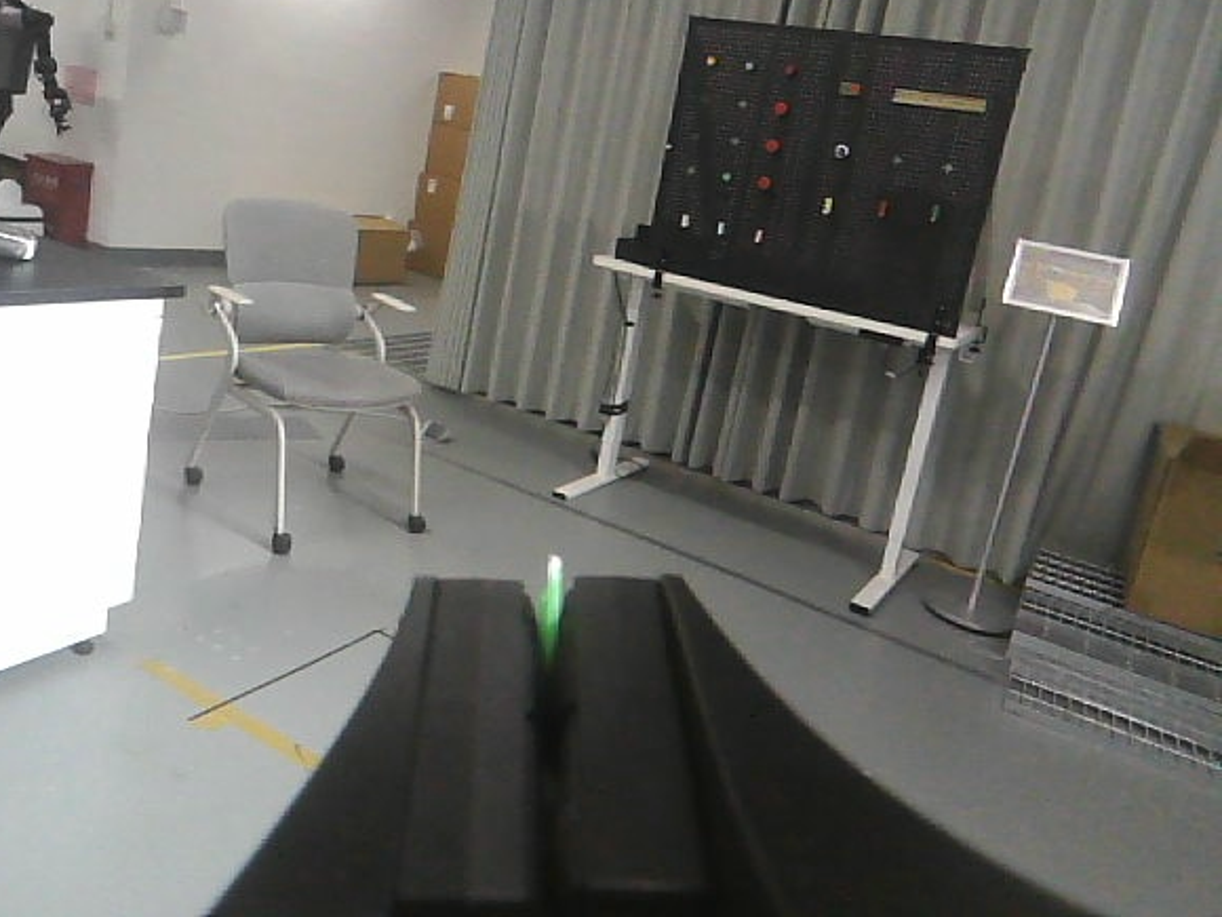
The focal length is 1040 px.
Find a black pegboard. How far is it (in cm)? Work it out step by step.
Position in the image: (831, 169)
Edge pixels: (672, 116), (989, 196)
Size in pixels = sqrt((989 - 672)^2 + (196 - 116)^2) = 327 px
True size ≈ 93.8 cm
Distance = focal length * true size / size in pixels = 1040 * 93.8 / 327 = 298.3 cm
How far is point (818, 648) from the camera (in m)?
2.693
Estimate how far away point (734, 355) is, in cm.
381.1
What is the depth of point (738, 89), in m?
3.068
